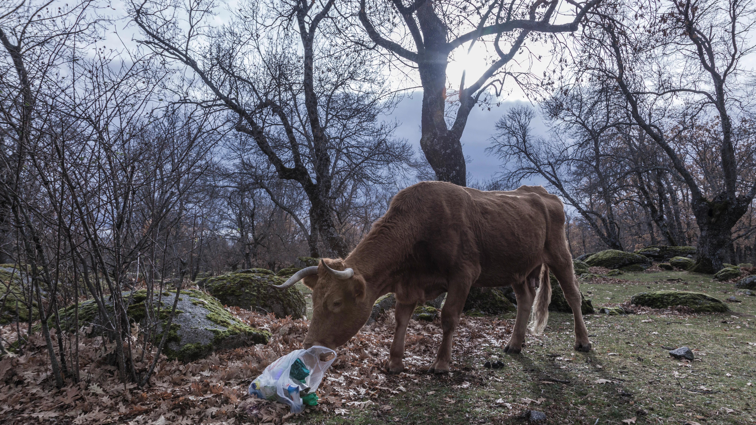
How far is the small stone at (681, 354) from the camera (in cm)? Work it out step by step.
Edges: (669, 352), (693, 355)
True size ≈ 34.7 cm
Size in pixels = √((693 − 669)² + (355 − 352)²) = 24 px
Focal length ≈ 380 px
Distance from the camera = focal length × true size / size in pixels = 380 × 34.7 / 24 = 549.4 cm
